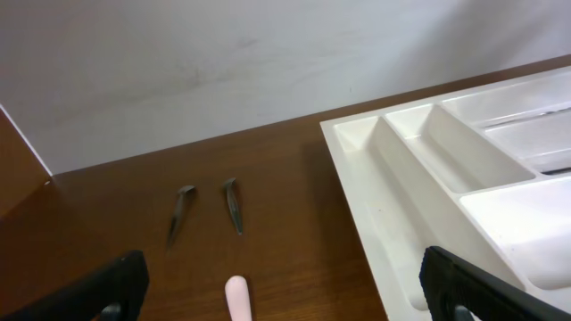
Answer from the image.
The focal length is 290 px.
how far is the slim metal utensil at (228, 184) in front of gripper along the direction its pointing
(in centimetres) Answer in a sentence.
To be level with the slim metal utensil at (228, 184), the gripper must still advance 32.2 centimetres.
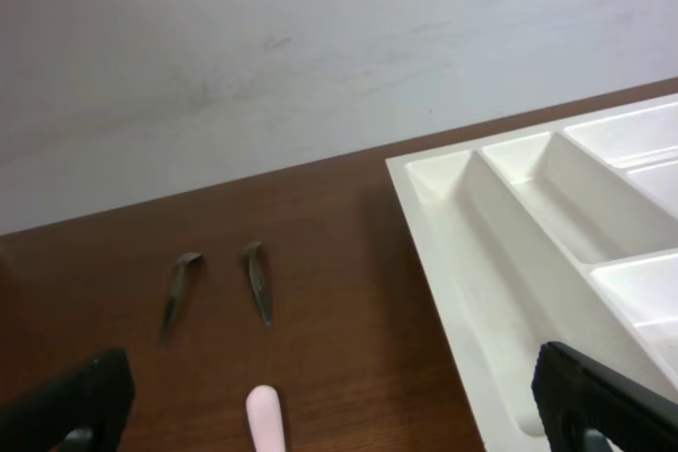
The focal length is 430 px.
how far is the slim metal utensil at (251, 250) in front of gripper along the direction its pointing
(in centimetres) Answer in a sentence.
To be level with the slim metal utensil at (251, 250), the gripper must still advance 32.2 centimetres.
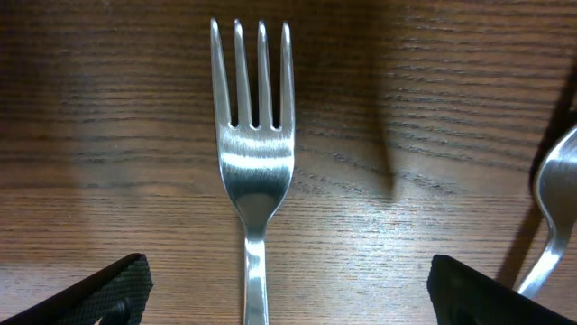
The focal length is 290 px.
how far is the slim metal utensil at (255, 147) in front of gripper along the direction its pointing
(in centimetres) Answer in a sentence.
To be level with the slim metal utensil at (255, 147), the gripper must still advance 2.2 centimetres.
